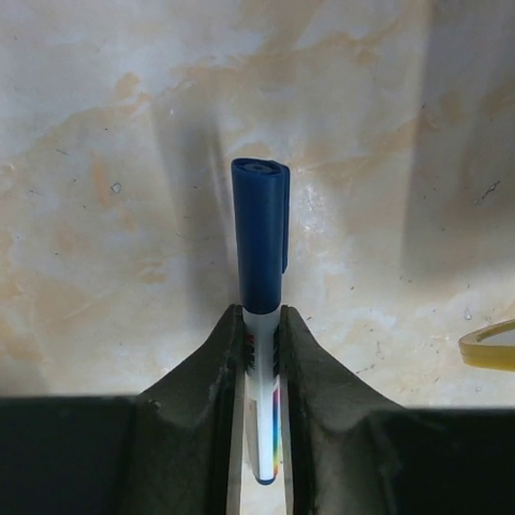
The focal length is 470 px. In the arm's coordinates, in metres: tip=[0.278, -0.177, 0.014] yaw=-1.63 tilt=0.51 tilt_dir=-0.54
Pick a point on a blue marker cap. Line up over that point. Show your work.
Blue marker cap: at (260, 176)
Spot straight below the gripper: (262, 317)
Offset right in the picture ≈ -0.008 m
Offset up in the picture ≈ 0.055 m
Picture right, in the arm's axes = (cos(yaw), sin(yaw)) = (cos(-1.63), sin(-1.63)) = (-0.059, -0.998)
Picture up, in the arm's axes = (-sin(yaw), cos(yaw)) = (0.998, -0.059)
Move = offset right × picture right + offset up × picture up = -0.008 × (-0.059, -0.998) + 0.055 × (0.998, -0.059) = (0.055, 0.005) m
Target = tip + move = (0.278, -0.177) + (0.055, 0.005) = (0.333, -0.172) m
Length of the move = √(0.055² + 0.005²) = 0.055 m
Already lined up (within 0.02 m)? 0.055 ≥ 0.02, so no
